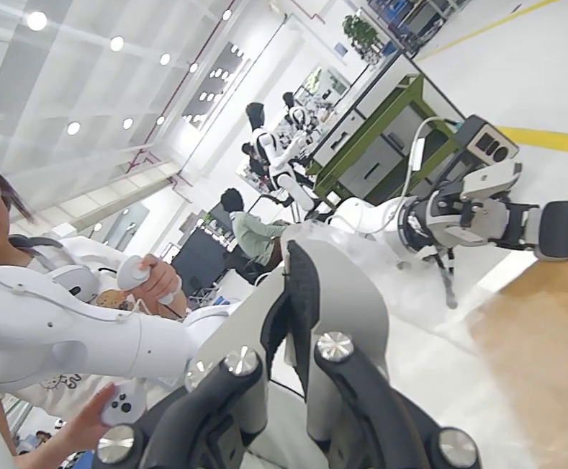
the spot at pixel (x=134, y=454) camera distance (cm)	6.3
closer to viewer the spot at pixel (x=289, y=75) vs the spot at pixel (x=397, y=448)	spot at pixel (x=397, y=448)
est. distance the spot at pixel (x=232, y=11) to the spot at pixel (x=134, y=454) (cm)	781.1
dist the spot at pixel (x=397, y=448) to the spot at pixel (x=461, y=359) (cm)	34.3
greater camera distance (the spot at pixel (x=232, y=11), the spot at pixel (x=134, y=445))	spot at pixel (x=232, y=11)
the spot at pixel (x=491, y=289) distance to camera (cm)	37.3
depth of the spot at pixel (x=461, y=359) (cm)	34.5
